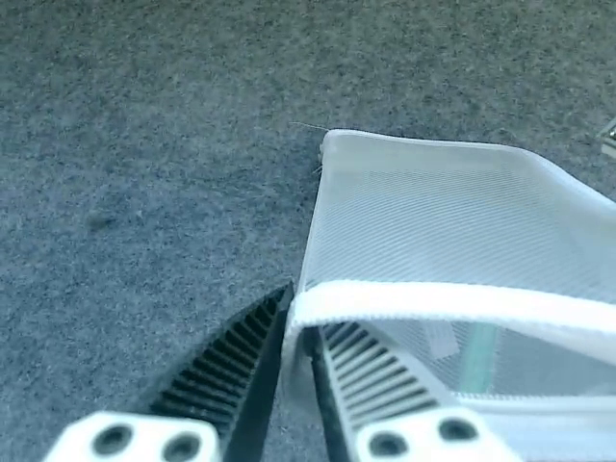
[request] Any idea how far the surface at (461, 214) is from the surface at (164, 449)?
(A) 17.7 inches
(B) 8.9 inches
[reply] (B) 8.9 inches
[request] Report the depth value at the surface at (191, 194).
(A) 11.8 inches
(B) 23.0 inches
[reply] (A) 11.8 inches
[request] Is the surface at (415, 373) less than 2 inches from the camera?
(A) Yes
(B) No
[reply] (B) No
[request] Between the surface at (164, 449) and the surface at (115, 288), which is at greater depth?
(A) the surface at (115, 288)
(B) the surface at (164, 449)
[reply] (A) the surface at (115, 288)
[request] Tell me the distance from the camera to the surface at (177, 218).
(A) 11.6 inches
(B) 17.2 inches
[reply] (A) 11.6 inches
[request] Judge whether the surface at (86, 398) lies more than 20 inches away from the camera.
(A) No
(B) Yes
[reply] (A) No
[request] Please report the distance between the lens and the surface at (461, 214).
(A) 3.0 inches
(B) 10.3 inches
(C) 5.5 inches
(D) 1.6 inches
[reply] (B) 10.3 inches
